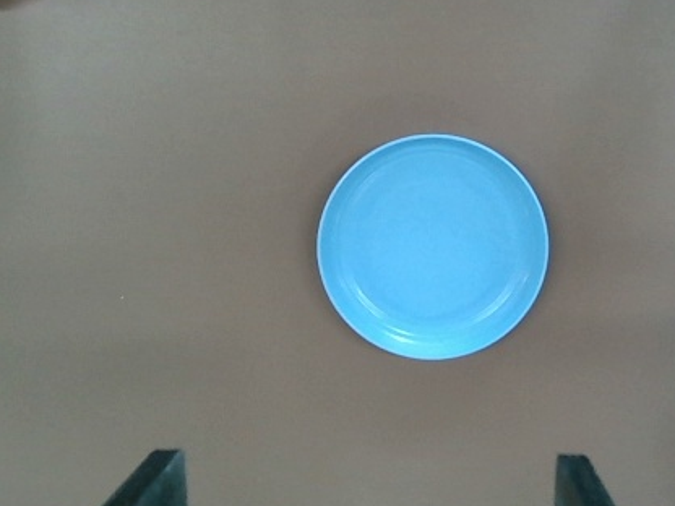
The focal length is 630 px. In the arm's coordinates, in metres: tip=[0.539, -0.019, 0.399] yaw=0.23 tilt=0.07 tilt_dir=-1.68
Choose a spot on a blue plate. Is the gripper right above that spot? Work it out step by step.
Blue plate: at (434, 247)
Where the gripper would land: (411, 227)
Gap right in the image ~ 0.019 m
Gap up in the image ~ -0.019 m
Image right, in the arm's axes = (cos(yaw), sin(yaw)) = (cos(0.23), sin(0.23)) = (0.974, 0.228)
Image up, in the arm's axes = (-sin(yaw), cos(yaw)) = (-0.228, 0.974)
Move = gap right * image right + gap up * image up = 0.019 * (0.974, 0.228) + (-0.019) * (-0.228, 0.974) = (0.023, -0.014) m
New position = tip + move = (0.539, -0.019) + (0.023, -0.014) = (0.562, -0.033) m
Length of the move = sqrt(0.023**2 + (-0.014)**2) = 0.027 m
Lined up (within 0.02 m)? 0.027 >= 0.02, so no
